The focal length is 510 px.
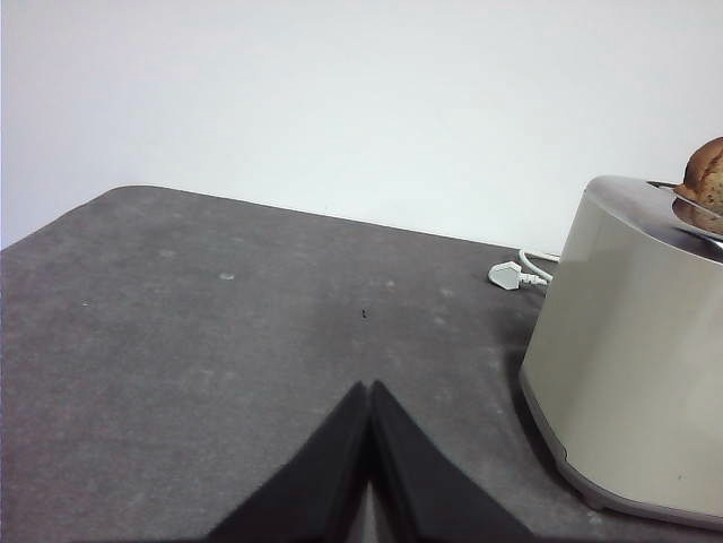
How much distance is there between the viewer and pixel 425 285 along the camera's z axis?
58.8cm

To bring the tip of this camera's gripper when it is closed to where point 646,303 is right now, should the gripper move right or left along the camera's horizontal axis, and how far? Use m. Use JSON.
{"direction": "right", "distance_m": 0.144}

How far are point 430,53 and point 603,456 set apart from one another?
0.539 m

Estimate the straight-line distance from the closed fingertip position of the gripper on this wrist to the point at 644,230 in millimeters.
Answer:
213

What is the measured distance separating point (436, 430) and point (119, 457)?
20.2cm

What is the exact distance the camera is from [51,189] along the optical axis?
73.6 centimetres

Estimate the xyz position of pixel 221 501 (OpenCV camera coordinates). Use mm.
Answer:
(-80, 124, 278)

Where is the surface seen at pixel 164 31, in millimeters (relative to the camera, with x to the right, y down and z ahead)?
(-260, -305, 653)

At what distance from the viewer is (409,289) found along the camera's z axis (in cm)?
57.4

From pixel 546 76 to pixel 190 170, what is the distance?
50.2 cm

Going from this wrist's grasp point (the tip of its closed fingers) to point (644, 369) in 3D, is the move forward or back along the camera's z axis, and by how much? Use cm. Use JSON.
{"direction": "forward", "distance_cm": 15.4}

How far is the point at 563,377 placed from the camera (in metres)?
0.335

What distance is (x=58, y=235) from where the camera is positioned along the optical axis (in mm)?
538

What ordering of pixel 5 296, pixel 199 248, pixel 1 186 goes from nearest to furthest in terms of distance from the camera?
pixel 5 296 → pixel 199 248 → pixel 1 186

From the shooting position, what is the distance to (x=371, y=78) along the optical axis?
0.680 m

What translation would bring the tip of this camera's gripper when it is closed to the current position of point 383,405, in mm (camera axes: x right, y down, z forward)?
(2, -2, -17)

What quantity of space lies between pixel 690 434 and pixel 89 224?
0.588 metres

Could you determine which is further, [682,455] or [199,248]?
[199,248]

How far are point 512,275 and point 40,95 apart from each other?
25.92 inches

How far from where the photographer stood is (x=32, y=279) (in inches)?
17.72

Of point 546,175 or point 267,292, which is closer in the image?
point 267,292

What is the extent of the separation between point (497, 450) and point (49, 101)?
707 millimetres

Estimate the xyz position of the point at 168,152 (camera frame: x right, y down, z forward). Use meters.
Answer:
(-0.280, -0.167, 0.717)

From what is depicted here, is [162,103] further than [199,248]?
Yes

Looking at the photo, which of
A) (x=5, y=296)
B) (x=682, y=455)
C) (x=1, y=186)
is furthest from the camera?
(x=1, y=186)

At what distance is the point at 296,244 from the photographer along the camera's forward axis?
24.87 inches

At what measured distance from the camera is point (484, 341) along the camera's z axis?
19.41 inches
